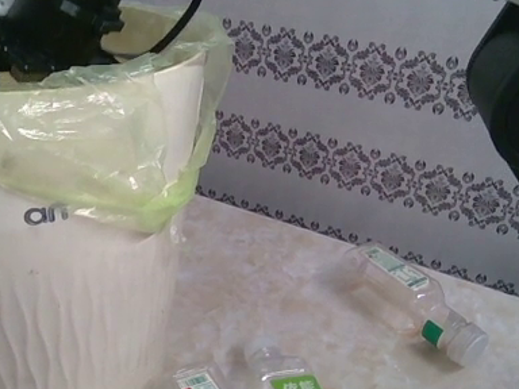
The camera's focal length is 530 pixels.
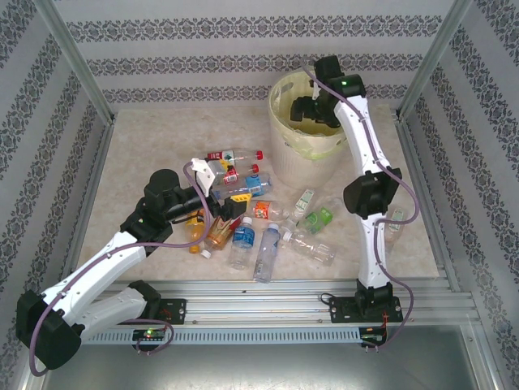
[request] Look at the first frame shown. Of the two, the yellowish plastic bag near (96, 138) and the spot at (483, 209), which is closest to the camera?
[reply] The yellowish plastic bag near (96, 138).
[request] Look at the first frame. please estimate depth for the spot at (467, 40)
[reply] 0.655 m.
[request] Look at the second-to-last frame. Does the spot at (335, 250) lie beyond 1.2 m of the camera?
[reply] No.
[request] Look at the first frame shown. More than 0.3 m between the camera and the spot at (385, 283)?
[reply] Yes.
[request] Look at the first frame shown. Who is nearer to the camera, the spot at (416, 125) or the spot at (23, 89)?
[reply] The spot at (23, 89).
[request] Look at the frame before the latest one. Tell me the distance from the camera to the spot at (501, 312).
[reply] 0.630 m.
